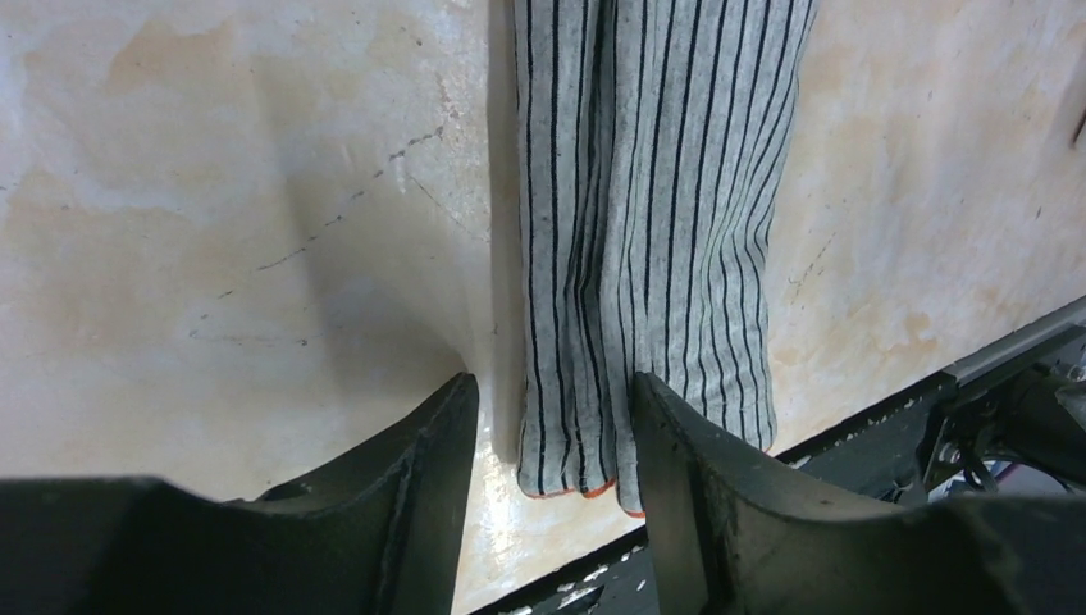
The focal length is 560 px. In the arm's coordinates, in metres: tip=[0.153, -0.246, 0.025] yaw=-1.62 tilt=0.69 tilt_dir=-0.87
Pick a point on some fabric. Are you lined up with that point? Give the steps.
Fabric: at (657, 80)
Where the gripper would land if it went straight down: (550, 378)
Gap right in the image ≈ 0.027 m
Gap up in the image ≈ 0.074 m
Image right, in the arm's axes = (cos(yaw), sin(yaw)) = (cos(-1.62), sin(-1.62)) = (-0.049, -0.999)
Image up, in the arm's axes = (-sin(yaw), cos(yaw)) = (0.999, -0.049)
Move = gap right × image right + gap up × image up = 0.027 × (-0.049, -0.999) + 0.074 × (0.999, -0.049) = (0.073, -0.031) m
New position = tip + move = (0.153, -0.246) + (0.073, -0.031) = (0.226, -0.277) m
Distance to move = √(0.073² + (-0.031)²) = 0.079 m
Lined up (within 0.02 m)? 0.079 ≥ 0.02, so no
